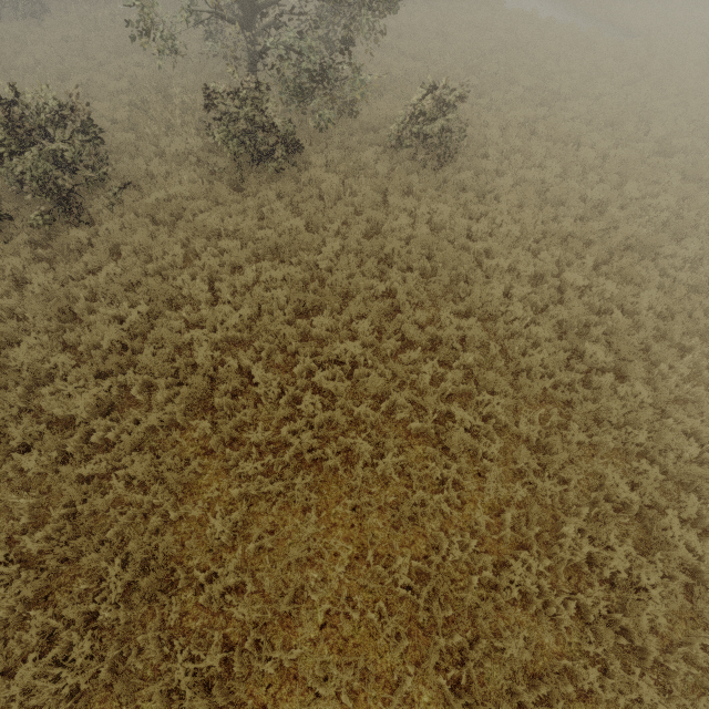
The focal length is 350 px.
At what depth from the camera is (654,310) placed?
362 inches

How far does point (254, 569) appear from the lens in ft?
19.2

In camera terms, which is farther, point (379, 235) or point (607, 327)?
point (379, 235)

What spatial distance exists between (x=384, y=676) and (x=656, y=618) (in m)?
4.35

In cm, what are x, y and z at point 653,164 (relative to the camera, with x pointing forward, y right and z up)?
(1266, 1067, 679)

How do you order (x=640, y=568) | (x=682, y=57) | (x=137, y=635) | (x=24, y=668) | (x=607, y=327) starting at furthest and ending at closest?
(x=682, y=57)
(x=607, y=327)
(x=640, y=568)
(x=137, y=635)
(x=24, y=668)

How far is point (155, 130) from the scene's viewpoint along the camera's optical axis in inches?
488

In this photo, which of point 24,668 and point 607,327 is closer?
point 24,668

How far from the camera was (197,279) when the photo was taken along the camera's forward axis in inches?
348

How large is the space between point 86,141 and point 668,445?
1527cm

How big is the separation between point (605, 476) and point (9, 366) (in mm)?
12408

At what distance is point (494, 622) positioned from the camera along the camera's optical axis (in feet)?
17.7

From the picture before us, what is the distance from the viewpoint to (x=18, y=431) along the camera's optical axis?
21.1 ft

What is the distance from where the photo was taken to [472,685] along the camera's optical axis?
16.2 ft

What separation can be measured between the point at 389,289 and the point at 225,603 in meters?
7.46

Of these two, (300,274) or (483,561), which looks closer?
(483,561)

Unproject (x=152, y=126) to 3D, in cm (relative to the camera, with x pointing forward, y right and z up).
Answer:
(1258, -717, 808)

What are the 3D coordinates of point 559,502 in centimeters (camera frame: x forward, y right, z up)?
(661, 383, -276)

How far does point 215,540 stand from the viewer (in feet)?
19.6

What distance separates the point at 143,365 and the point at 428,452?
6.16 metres

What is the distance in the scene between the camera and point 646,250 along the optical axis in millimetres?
10234

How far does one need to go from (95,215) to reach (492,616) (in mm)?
13479

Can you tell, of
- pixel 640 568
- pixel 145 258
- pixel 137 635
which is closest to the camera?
pixel 137 635
